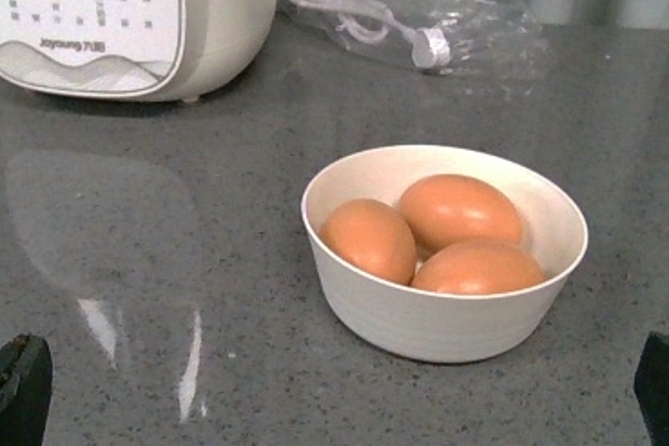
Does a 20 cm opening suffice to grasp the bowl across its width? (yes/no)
Yes
